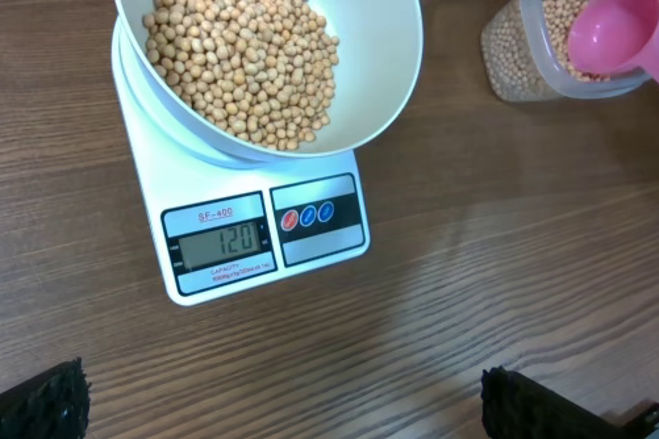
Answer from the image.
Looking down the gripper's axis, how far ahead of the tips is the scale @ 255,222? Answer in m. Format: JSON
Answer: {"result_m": 0.190}
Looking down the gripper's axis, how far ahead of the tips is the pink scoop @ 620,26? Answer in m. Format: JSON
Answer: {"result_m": 0.322}
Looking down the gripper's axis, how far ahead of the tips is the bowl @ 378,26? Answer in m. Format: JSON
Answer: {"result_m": 0.230}
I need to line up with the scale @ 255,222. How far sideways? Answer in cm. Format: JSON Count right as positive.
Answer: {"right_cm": -2.7}
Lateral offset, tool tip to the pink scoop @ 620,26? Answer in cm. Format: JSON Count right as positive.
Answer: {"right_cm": 26.9}
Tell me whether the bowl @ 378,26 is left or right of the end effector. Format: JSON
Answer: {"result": "right"}
